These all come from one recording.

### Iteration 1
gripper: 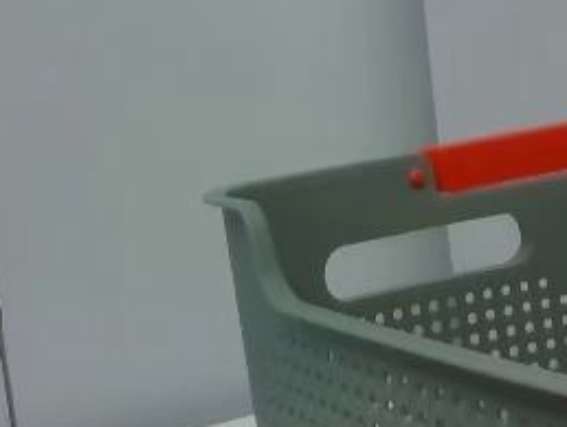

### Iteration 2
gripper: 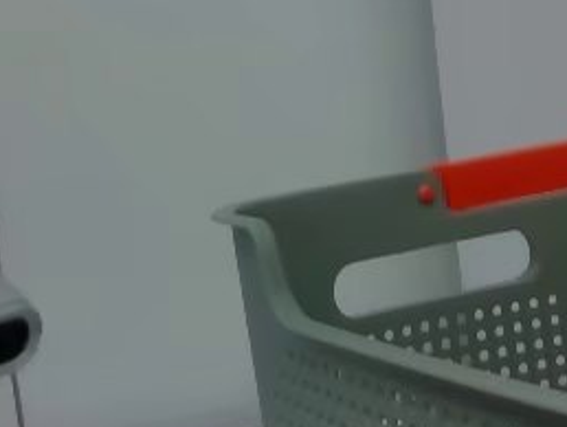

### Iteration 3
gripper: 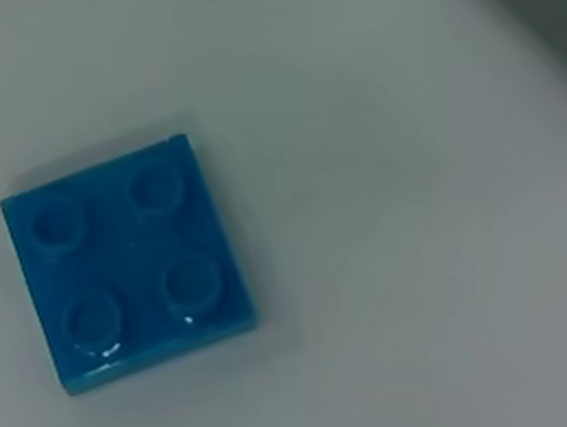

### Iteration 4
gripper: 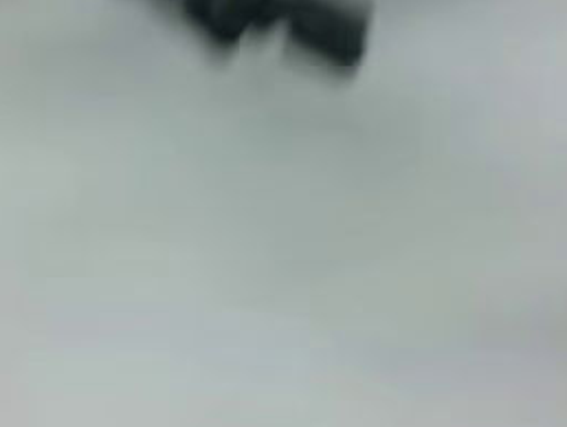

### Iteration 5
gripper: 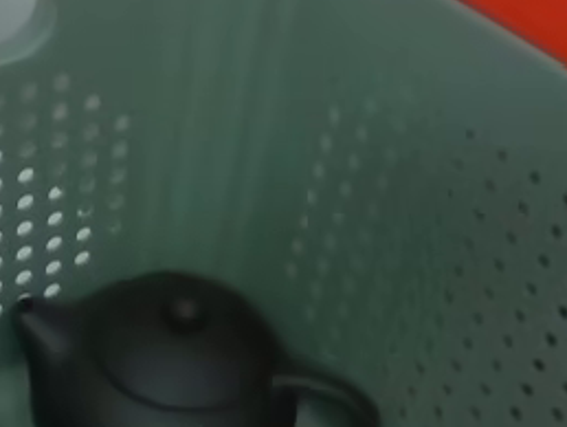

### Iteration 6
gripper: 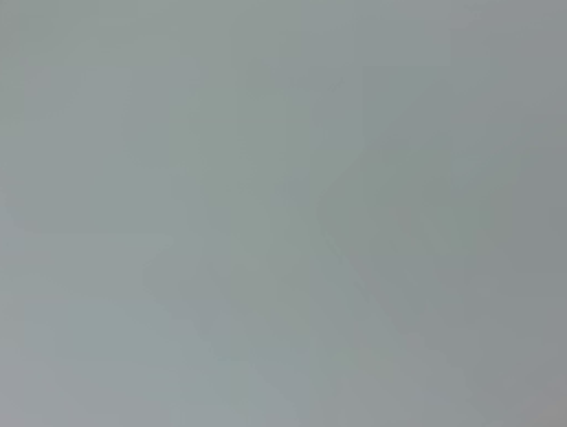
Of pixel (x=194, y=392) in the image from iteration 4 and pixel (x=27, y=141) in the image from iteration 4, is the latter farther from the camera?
yes
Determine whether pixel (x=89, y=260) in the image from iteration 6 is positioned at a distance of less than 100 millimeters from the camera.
no
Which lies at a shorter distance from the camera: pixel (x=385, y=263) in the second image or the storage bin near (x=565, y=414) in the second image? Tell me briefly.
The storage bin near (x=565, y=414) in the second image.
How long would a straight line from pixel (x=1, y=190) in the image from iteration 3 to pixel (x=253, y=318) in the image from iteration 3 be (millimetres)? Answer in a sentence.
I get 47 millimeters.
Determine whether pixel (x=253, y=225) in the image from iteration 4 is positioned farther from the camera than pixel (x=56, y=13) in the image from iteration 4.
no
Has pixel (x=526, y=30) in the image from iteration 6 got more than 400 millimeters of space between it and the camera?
no
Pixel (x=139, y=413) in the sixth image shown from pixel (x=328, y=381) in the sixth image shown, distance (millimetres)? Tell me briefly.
Close to 33 millimeters.
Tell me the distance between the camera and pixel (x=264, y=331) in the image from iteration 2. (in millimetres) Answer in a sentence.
It's 546 millimeters away.
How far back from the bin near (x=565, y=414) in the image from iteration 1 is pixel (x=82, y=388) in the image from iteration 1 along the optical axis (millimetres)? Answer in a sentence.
My estimate is 533 millimeters.
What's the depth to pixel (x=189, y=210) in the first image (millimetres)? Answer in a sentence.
The depth is 926 millimeters.
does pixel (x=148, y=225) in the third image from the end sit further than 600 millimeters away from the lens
no
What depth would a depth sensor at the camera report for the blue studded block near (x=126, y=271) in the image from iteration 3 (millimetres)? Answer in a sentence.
The depth is 204 millimeters.
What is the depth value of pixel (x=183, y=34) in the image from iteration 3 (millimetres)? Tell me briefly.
Approximately 223 millimeters.
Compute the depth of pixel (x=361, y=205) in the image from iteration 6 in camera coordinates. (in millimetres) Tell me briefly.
About 239 millimeters.
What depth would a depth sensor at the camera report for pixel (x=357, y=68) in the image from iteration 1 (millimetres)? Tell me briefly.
972 millimeters or so.
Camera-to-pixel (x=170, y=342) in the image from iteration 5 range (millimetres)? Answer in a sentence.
Pixel (x=170, y=342) in the image from iteration 5 sits about 384 millimeters away.
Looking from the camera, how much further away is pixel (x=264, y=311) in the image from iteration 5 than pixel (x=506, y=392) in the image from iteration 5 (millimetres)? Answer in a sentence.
Depth difference is 68 millimeters.
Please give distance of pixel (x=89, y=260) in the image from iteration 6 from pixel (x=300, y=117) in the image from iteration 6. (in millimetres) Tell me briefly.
Approximately 46 millimeters.
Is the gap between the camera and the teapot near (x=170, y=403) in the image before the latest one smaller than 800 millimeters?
yes
